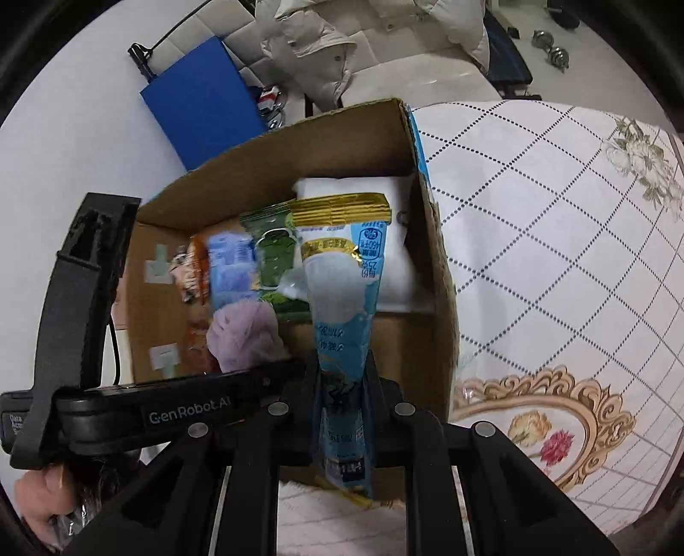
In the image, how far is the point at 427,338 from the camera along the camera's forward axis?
21.8 cm

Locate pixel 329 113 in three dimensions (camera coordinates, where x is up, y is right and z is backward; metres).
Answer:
(0.113, -0.007, -0.142)

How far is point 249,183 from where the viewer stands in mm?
222

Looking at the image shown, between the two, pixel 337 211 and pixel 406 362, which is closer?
pixel 337 211

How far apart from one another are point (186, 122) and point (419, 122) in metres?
0.694

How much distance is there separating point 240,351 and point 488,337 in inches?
7.96

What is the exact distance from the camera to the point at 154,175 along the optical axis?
0.572 m

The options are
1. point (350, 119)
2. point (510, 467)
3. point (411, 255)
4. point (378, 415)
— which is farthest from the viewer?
point (411, 255)

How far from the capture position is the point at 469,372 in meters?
0.211

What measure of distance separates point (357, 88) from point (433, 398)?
71.2 centimetres

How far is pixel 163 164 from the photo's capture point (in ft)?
1.948

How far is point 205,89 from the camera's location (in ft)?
1.619

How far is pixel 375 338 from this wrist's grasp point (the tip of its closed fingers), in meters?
0.110

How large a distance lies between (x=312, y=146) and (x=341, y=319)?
0.146 meters

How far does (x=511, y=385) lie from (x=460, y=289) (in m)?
0.107

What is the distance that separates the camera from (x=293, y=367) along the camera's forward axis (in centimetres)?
15.2

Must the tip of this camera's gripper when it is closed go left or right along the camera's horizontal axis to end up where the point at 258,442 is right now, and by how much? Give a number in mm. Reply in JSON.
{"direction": "left", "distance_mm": 23}

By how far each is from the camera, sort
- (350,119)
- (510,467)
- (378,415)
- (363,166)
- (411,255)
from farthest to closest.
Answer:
(363,166) → (411,255) → (350,119) → (378,415) → (510,467)

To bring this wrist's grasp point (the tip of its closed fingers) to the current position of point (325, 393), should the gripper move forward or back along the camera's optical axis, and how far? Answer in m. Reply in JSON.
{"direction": "back", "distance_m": 0.030}

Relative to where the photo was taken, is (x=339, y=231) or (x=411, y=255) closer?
(x=339, y=231)

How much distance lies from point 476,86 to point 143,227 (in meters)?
0.745

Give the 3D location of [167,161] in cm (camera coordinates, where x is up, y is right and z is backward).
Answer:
(39.2, -52.6, -60.9)

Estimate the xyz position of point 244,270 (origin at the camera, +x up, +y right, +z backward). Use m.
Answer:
(0.020, -0.096, -0.253)

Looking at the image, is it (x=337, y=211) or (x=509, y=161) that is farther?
(x=509, y=161)

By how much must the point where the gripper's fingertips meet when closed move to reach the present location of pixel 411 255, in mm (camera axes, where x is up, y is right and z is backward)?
(61, 49, -50)

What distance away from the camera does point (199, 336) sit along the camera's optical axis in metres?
0.272

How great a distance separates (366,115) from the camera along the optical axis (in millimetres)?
142
